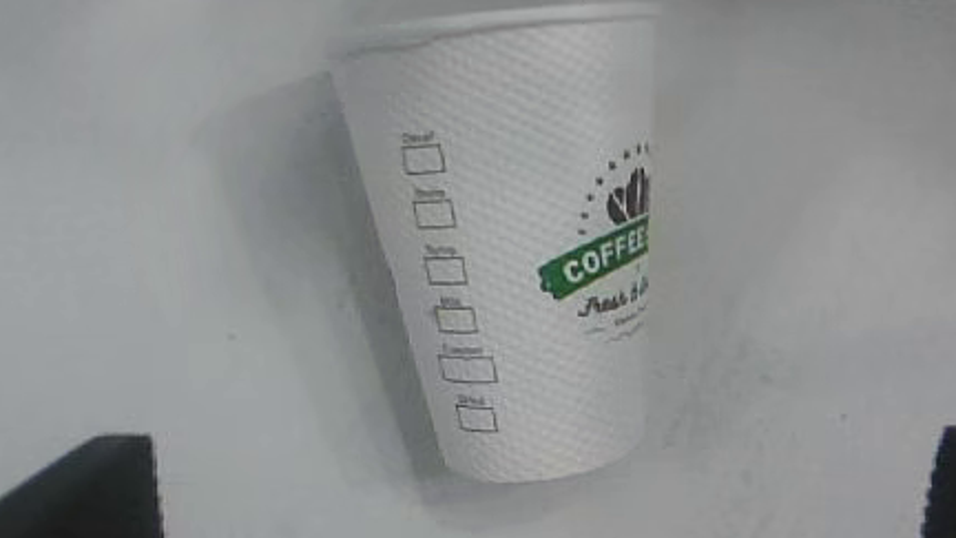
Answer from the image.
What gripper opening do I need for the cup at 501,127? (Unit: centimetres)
6.5 cm
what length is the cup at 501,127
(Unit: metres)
0.112 m
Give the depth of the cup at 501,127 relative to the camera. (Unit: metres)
0.261 m
